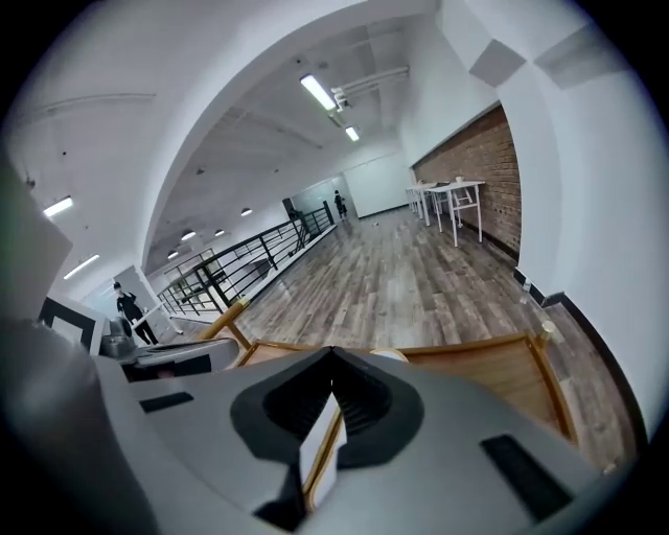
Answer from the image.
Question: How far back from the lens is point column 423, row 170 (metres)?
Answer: 3.556 metres

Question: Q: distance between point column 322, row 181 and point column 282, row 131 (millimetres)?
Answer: 2221 millimetres

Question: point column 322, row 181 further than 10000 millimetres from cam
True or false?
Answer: false

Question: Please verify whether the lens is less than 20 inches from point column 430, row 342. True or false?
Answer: false

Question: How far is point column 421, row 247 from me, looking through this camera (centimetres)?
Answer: 212.3 centimetres

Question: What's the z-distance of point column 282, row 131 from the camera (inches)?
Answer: 122.0 inches

